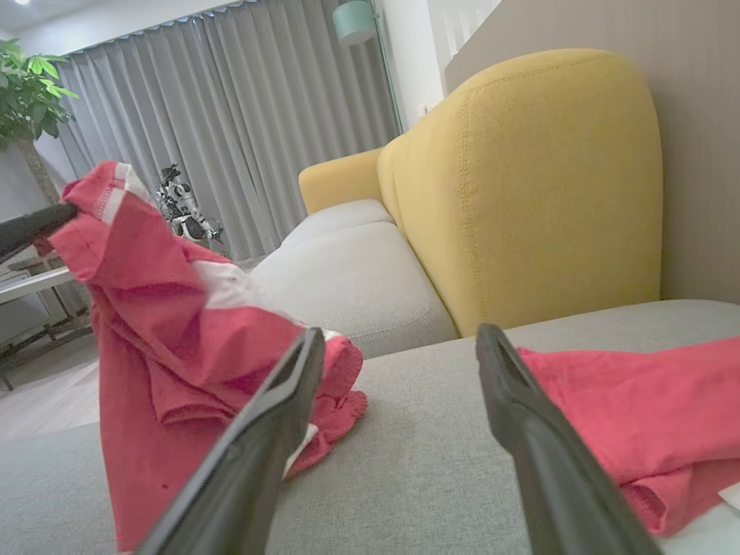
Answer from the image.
1. The garment located at (163, 324) is how far from the camera in m? Use a full sentence.
The garment located at (163, 324) appears at a camera distance of 0.26 m.
2. Looking at this photo, is the side table located at (9, 290) or the plant located at (1, 85) farther from where the picture was taken? Use a full sentence.
Comparing how far the side table located at (9, 290) and the plant located at (1, 85) are from the camera, the farther is the plant.
3. Give me the range from the camera to pixel (179, 271). In m, please. Use a full sentence.
From where the picture was taken, pixel (179, 271) is about 0.27 m away.
4. Pixel (427, 99) closer than pixel (416, 239)? Yes or no?
No
5. What depth would a depth sensor at the camera report for pixel (20, 323) in m? Use a full sentence.
The distance from the camera to pixel (20, 323) is 2.36 m.
6. delta depth pixel (502, 316) vs pixel (560, 511) in m? Use a full sentence.
Along the optical axis, pixel (502, 316) lies beyond pixel (560, 511) by 0.50 m.
7. From where this photo was taken, how far away is pixel (65, 324) in m? Use a full sentence.
The camera depth at pixel (65, 324) is 2.70 m.
8. How far is the plant located at (1, 85) located from the side table located at (9, 290) in m? Use a full sentence.
A straight line from the plant located at (1, 85) to the side table located at (9, 290) would be 1.81 m long.
